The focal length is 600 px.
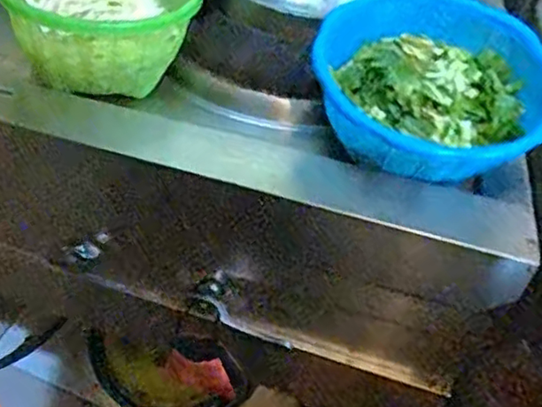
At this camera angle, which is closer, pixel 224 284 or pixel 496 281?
pixel 496 281

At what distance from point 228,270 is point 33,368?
67.9cm

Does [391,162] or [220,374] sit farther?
[220,374]

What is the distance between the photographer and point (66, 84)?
0.653 m

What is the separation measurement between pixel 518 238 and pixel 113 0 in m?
0.513

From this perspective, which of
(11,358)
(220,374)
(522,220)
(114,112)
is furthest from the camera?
(11,358)

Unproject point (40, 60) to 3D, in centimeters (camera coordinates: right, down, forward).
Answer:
(-26.0, -16.0, 64.0)

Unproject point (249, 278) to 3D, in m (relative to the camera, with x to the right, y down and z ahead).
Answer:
(-0.029, 0.088, 0.714)

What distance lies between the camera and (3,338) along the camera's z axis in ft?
3.900

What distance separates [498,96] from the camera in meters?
0.620

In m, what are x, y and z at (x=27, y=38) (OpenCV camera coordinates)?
(-0.269, -0.181, 0.625)

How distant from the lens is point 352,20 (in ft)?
2.131

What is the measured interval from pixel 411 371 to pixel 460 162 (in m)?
0.277

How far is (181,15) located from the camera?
0.648m

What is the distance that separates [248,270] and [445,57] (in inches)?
12.36

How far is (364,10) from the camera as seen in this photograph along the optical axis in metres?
0.654

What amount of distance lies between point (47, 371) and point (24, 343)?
0.080m

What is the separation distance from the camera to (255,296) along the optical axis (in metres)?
0.713

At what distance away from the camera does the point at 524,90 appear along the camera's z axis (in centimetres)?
64.4

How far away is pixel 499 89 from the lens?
63.4cm

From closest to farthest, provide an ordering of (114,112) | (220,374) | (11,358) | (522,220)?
(522,220) < (114,112) < (220,374) < (11,358)

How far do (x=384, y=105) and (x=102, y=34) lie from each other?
291 mm
